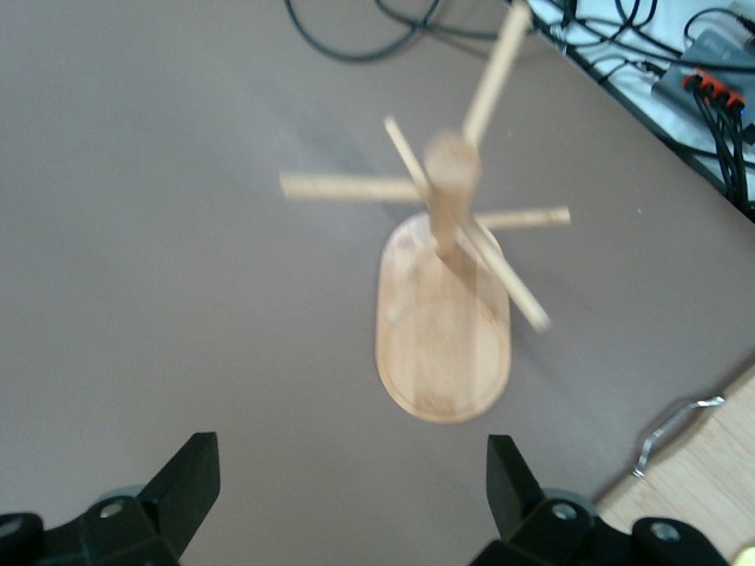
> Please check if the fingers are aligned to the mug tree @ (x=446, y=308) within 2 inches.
no
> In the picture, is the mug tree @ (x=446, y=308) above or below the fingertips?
In the picture, the mug tree @ (x=446, y=308) is above the fingertips.
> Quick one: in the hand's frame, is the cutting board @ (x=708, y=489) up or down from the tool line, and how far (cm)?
Go 15.7 centimetres down.
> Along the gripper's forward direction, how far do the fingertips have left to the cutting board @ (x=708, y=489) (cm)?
26.3 centimetres more.
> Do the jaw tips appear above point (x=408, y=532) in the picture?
Yes.
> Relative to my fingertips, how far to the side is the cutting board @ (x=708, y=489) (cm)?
32.7 centimetres to the right or so.
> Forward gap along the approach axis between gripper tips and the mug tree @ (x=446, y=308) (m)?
Approximately 0.320 metres.
